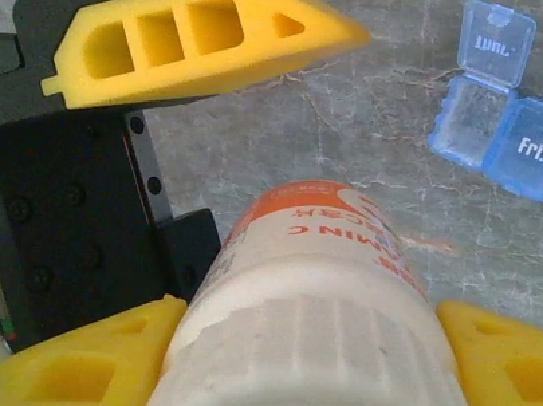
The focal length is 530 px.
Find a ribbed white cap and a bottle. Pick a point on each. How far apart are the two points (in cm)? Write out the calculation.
Ribbed white cap: pixel (305, 377), depth: about 5.5 cm
Bottle: pixel (309, 350), depth: about 5.9 cm
Gap across the image: about 0.1 cm
Depth gap = 5.9 - 5.5 = 0.4 cm
Straight-line distance = sqrt(gap across the image^2 + depth gap^2) = sqrt(0.1^2 + 0.4^2) = 0.4 cm
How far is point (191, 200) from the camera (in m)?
0.366
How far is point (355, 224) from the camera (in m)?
0.095
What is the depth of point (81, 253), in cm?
13.3
